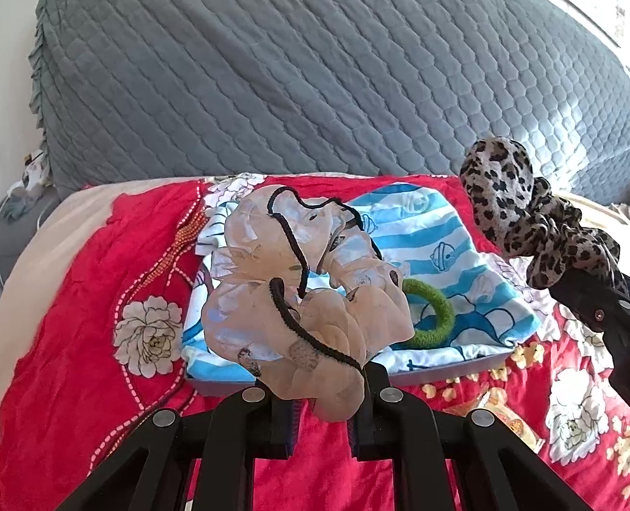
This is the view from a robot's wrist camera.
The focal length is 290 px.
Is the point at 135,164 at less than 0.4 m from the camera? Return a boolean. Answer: False
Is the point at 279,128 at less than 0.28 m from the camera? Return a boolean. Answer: False
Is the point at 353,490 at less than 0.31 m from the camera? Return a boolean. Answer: True
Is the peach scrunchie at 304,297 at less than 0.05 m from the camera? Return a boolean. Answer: False
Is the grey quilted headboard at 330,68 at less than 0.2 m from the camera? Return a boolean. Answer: False
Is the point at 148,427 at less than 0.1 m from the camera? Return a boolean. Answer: True
